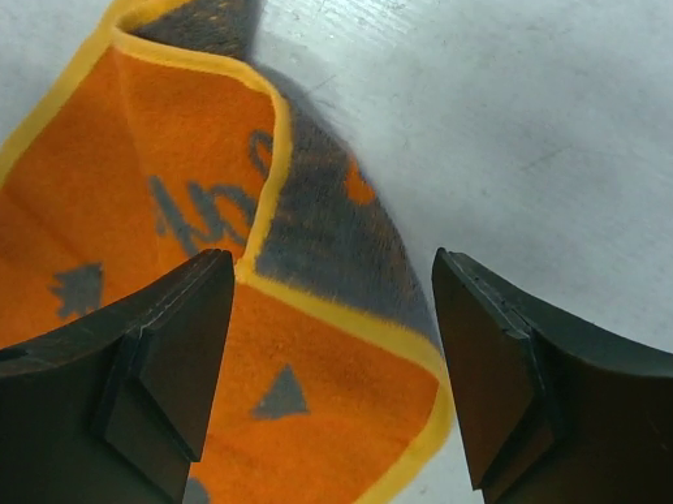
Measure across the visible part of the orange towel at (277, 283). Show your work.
Real size ≈ 21.5 cm
Endpoints: (42, 100), (450, 419)
Size in the image = √((450 - 42)² + (419 - 100)²) = 518 px
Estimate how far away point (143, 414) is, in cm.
8.3
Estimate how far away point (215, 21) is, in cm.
18.1
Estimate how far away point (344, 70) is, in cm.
18.6
